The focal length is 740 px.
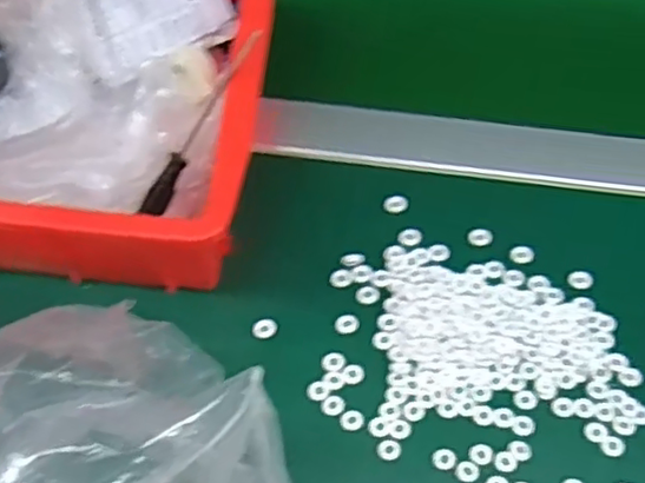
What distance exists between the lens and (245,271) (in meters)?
0.430

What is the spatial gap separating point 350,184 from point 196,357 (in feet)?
0.490

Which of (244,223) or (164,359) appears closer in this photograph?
(164,359)

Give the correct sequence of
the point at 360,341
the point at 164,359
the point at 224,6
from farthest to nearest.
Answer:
the point at 224,6 → the point at 360,341 → the point at 164,359

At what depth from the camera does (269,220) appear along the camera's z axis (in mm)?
446

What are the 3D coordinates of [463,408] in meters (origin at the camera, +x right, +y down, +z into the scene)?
(0.076, 0.090, 0.396)

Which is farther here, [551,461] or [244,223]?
[244,223]

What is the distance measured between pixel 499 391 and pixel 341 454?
9.3 centimetres

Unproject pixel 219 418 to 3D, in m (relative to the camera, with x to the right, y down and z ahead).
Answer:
(-0.040, 0.069, 0.279)

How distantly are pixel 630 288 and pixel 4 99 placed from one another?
14.54 inches

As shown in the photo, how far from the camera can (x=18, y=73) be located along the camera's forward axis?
0.425 m

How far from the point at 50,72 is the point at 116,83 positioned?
0.137 feet

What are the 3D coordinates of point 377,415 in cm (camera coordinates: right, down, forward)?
(2.9, 9.4, 39.2)

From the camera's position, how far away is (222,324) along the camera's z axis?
411 mm

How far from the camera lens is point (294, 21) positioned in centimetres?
110.2

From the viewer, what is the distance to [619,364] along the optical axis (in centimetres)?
41.1

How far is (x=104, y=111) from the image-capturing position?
1.424 ft

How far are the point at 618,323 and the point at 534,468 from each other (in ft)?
0.328

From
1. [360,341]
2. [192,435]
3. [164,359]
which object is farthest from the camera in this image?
[360,341]

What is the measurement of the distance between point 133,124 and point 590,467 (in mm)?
308

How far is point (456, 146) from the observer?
0.581 metres

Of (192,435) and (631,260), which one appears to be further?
(631,260)

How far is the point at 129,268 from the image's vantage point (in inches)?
15.76
